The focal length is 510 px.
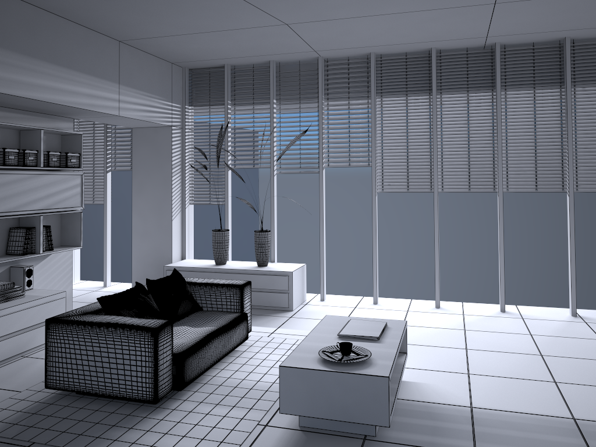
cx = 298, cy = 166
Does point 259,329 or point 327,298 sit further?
point 327,298

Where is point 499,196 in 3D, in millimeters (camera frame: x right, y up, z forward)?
(2283, -339, 5808)

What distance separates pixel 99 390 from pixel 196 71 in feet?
15.8

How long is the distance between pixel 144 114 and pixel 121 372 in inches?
136

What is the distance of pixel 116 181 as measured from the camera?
1335 centimetres

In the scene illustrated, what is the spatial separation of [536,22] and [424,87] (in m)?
1.46

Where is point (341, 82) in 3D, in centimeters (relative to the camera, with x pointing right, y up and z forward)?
(57, 109, 670)

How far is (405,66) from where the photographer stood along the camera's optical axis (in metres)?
6.27

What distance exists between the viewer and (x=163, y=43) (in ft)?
19.0

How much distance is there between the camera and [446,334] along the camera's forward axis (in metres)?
4.94

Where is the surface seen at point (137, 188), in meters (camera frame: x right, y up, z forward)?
(-2.15, -0.29, 6.86)

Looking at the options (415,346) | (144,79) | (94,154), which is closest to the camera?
(415,346)

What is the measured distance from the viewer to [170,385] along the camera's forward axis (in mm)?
3446

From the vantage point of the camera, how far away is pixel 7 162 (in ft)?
15.2

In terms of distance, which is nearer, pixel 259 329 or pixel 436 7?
pixel 436 7

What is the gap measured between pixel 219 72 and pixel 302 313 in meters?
3.50

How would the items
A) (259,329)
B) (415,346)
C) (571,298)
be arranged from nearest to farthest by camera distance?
(415,346), (259,329), (571,298)

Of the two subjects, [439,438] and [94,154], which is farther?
[94,154]

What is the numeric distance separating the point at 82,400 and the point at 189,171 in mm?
3885

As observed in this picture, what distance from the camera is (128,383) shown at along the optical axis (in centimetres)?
334

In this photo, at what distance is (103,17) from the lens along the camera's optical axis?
4.87 meters

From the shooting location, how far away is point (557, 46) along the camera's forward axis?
5778 millimetres

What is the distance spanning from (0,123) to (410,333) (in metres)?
4.26
